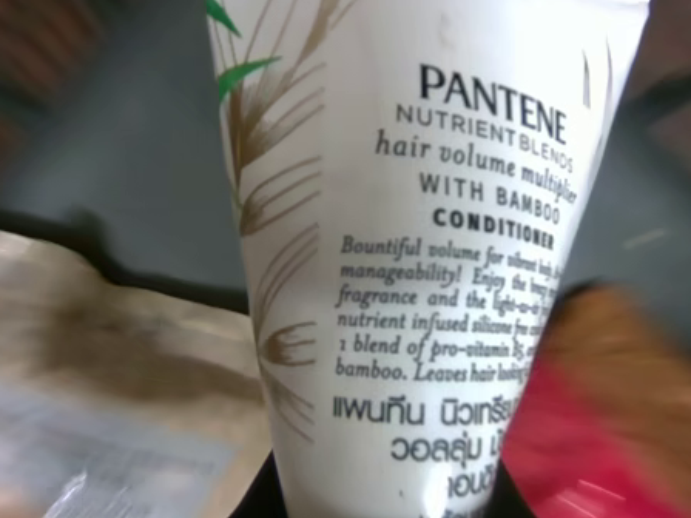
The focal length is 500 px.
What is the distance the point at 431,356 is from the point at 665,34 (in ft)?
0.386

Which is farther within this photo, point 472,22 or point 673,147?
point 673,147

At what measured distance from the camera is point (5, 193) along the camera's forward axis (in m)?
0.147

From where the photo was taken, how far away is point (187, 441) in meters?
0.139

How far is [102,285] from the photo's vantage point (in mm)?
150

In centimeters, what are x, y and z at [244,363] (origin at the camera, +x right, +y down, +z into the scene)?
(-2.9, 3.0, 14.8)

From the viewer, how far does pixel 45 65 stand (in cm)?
13.5

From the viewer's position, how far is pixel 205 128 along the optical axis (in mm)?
152

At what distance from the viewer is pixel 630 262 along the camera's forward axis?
0.159m

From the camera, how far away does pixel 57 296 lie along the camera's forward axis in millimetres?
146

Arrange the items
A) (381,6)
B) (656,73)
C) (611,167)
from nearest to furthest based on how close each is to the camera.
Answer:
1. (381,6)
2. (656,73)
3. (611,167)

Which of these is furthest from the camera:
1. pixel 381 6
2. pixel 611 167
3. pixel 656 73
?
pixel 611 167

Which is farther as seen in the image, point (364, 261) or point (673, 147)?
point (673, 147)

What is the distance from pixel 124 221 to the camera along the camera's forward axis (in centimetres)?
15.4

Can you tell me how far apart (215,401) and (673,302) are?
14.8cm

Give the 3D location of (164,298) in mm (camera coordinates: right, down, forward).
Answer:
(-53, 12, 150)

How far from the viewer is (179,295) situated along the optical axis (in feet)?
0.503

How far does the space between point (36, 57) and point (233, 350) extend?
0.306ft

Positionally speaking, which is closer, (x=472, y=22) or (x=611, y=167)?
(x=472, y=22)

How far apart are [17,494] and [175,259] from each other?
7.5 cm

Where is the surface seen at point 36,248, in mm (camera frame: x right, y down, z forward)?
(-89, -3, 147)

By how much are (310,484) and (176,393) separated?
9.8 centimetres

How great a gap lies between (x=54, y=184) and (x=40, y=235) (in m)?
0.016
